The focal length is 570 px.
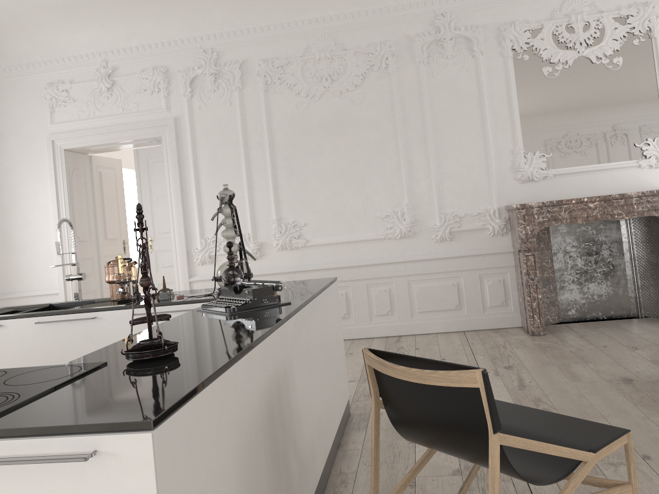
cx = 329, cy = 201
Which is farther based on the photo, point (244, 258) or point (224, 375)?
point (244, 258)

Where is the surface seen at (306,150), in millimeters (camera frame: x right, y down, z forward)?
(-247, -547, 6143)

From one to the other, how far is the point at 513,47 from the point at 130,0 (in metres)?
4.03

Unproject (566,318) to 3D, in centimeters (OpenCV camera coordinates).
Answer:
(241, 120, 581)

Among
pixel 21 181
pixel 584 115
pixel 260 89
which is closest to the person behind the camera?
pixel 584 115

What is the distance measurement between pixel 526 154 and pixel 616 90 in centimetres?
108

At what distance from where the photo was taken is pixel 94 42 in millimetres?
6486

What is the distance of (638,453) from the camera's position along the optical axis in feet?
8.87

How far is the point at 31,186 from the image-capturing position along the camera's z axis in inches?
260

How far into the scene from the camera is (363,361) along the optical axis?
16.5 feet

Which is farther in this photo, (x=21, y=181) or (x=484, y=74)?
(x=21, y=181)

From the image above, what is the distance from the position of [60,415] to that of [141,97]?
5695mm

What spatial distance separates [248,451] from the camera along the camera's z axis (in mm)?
1649

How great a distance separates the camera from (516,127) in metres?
5.79

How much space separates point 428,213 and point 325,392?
3299mm

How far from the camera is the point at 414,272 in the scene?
5916mm

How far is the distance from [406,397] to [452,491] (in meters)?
0.87

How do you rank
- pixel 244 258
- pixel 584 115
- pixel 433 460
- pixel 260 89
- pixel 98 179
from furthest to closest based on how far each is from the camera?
pixel 98 179 → pixel 260 89 → pixel 584 115 → pixel 244 258 → pixel 433 460

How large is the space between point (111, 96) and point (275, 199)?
7.42ft

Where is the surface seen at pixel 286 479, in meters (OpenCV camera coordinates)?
(-0.15, 0.98, 2.01)

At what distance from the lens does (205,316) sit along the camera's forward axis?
2.50 m

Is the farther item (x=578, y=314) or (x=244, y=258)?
(x=578, y=314)

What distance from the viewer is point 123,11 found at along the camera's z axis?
20.4ft
